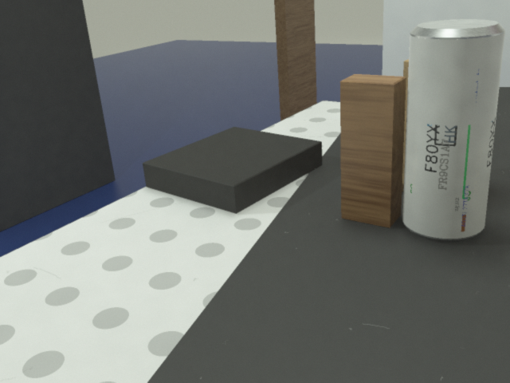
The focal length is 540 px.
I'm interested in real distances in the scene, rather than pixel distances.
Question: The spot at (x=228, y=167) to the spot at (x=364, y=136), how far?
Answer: 126 mm

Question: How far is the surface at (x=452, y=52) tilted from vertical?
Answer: 0°

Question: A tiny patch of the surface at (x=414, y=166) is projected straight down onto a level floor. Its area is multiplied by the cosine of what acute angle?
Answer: 90°

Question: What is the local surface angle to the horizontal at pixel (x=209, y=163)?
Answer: 0°

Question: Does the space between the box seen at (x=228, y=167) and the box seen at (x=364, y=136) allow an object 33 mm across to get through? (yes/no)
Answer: Yes

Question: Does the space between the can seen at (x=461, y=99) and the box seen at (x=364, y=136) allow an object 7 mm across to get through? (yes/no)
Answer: No

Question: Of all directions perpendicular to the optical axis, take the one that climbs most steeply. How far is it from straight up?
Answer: 23°

